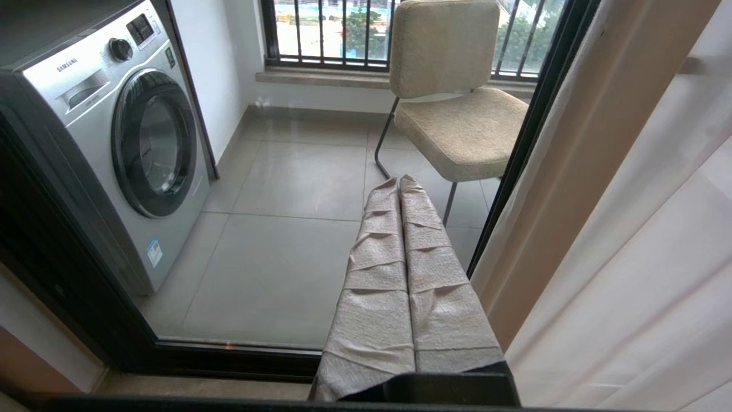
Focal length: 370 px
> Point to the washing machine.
(x=114, y=143)
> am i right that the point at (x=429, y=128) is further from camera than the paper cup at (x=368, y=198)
I can't spot any paper cup.
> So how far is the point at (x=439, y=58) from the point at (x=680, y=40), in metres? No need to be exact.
1.4 metres.
